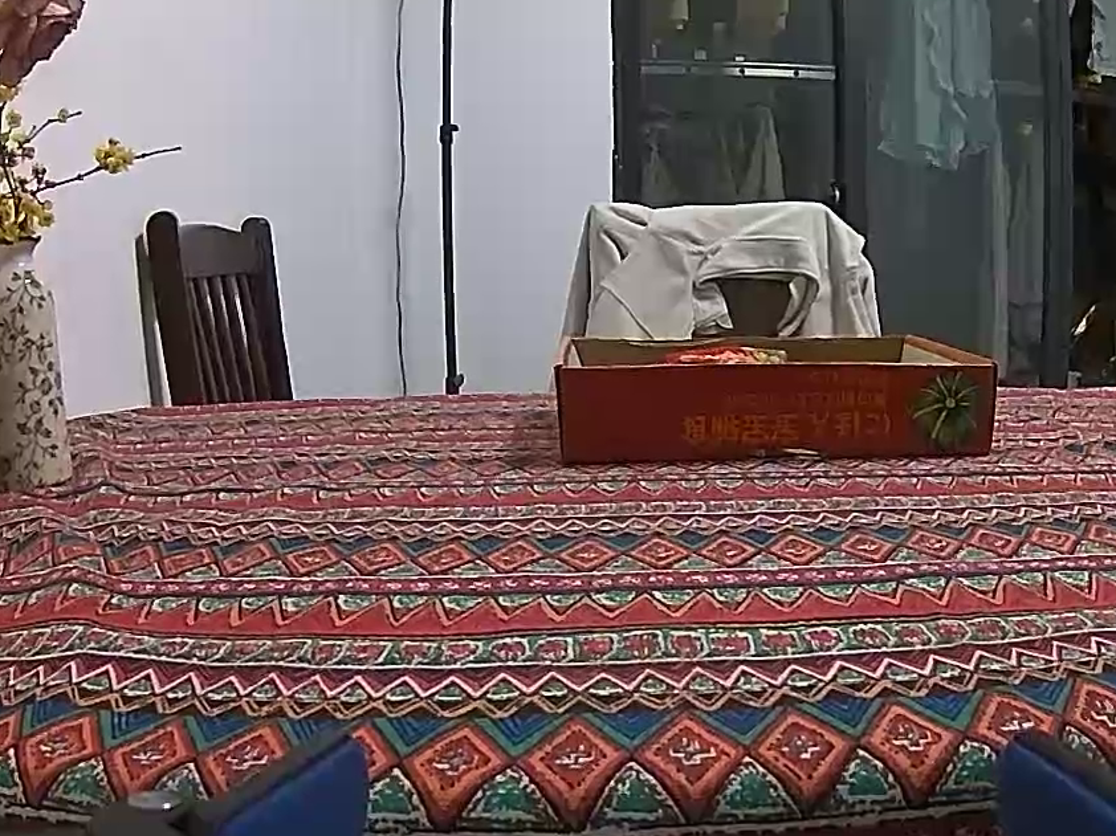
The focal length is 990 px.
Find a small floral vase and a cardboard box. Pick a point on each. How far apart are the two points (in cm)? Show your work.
Small floral vase: at (12, 310), depth: about 59.2 cm
Cardboard box: at (843, 395), depth: about 69.4 cm
Gap in the image plane: about 60.6 cm
Depth gap = 69.4 - 59.2 = 10.2 cm
Total distance = sqrt(gap in the image plane^2 + depth gap^2) = sqrt(60.6^2 + 10.2^2) = 61.5 cm
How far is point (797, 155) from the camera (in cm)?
239.3
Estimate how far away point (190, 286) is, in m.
1.106
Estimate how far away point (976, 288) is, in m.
2.715
